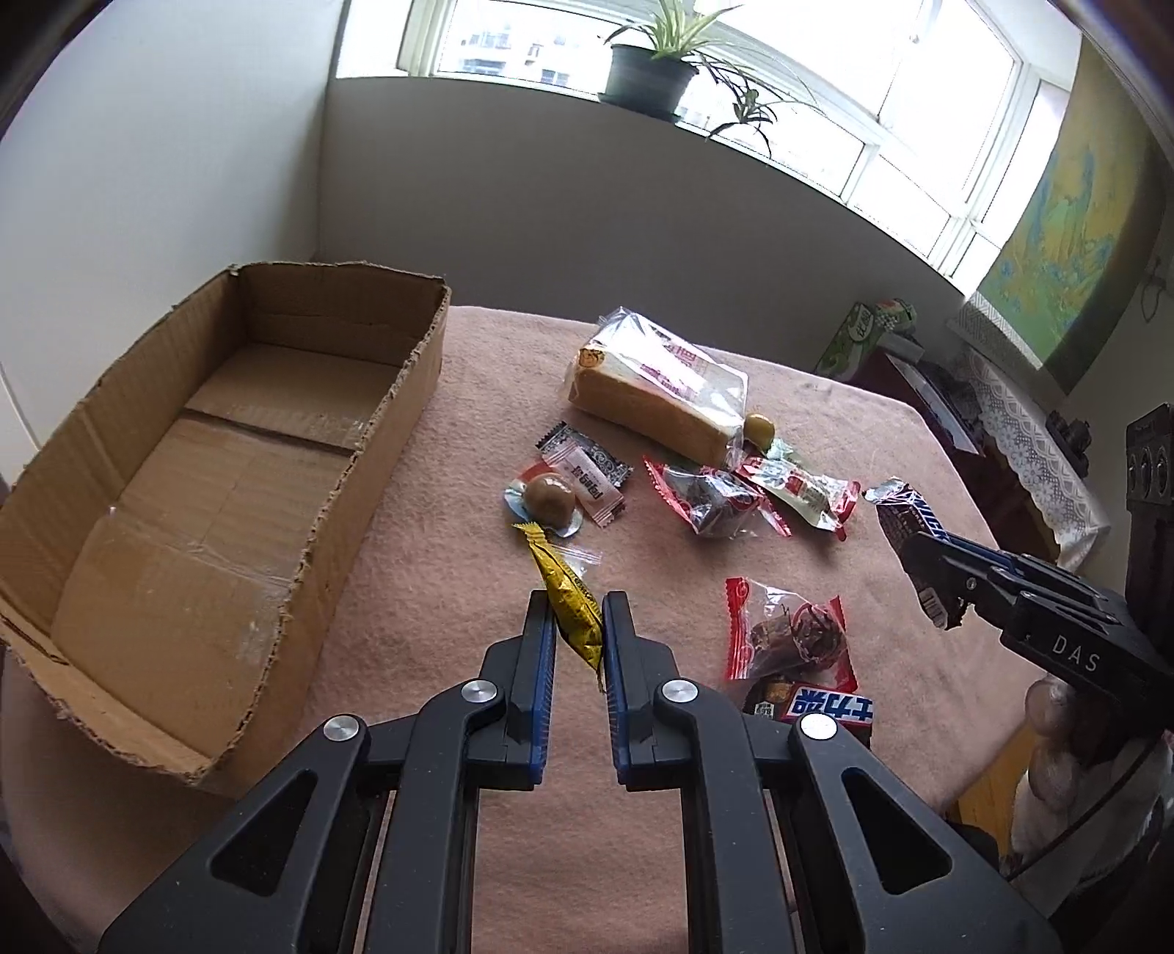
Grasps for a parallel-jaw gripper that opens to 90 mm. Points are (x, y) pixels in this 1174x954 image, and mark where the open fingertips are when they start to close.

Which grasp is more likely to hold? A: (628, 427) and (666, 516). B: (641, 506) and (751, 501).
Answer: B

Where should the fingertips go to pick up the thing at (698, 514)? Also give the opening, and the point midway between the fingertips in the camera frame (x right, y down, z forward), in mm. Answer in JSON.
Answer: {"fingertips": [[677, 463], [734, 556]], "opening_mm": 66, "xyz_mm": [70, 11, 244]}

